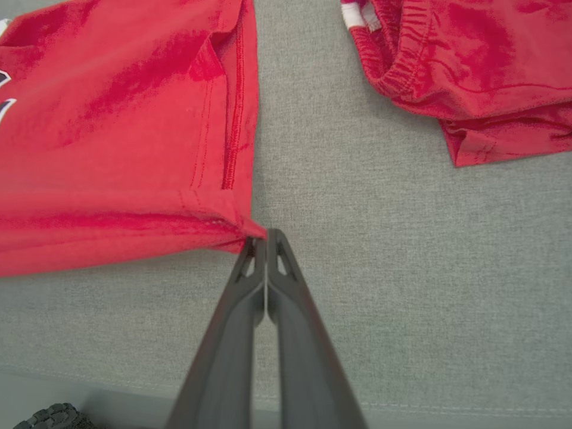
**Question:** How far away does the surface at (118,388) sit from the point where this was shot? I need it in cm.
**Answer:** 22.9 cm

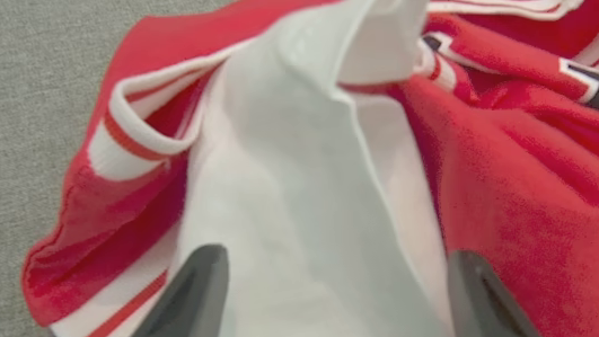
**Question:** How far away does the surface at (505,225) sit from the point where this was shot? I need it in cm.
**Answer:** 9.7 cm

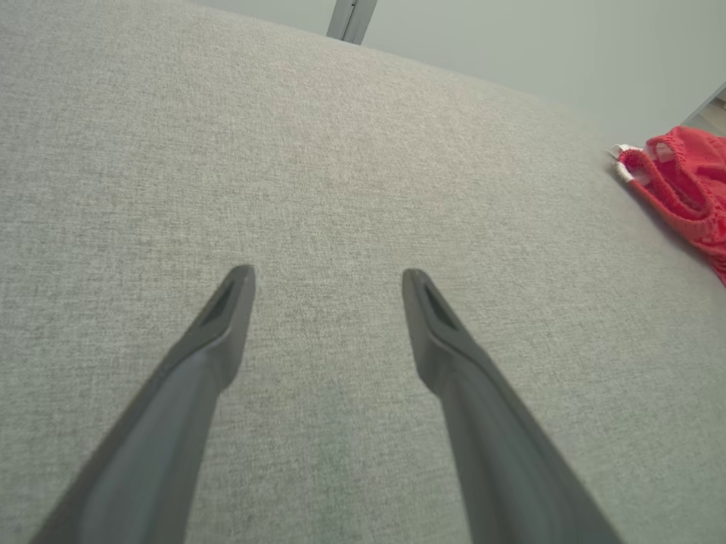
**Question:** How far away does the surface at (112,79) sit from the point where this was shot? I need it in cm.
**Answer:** 18.3 cm

